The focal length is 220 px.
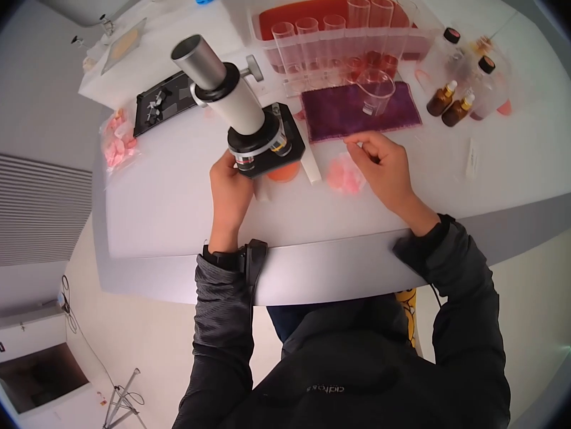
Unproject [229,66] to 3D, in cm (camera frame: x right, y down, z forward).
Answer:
(-4.3, -11.3, 13.7)

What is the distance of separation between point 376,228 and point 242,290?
8.93 inches

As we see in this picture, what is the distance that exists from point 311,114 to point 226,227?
23.0cm

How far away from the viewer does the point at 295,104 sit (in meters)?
0.361

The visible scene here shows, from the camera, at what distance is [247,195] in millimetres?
292

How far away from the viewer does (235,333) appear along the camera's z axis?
0.312 m

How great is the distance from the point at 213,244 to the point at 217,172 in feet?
0.328

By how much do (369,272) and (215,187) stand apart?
1.150ft

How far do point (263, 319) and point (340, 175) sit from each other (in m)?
0.486

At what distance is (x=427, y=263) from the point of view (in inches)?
10.55

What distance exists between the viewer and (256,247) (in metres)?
0.313

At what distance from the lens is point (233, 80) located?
0.451ft

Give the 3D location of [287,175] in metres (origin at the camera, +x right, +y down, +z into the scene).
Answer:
(0.003, -0.065, 0.360)

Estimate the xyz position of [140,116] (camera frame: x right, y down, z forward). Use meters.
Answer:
(-0.366, -0.249, 0.425)

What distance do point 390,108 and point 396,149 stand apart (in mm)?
129

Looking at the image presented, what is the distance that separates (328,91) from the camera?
0.337 meters

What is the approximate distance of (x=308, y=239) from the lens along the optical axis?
33.5 cm

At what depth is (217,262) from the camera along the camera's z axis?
0.950 feet
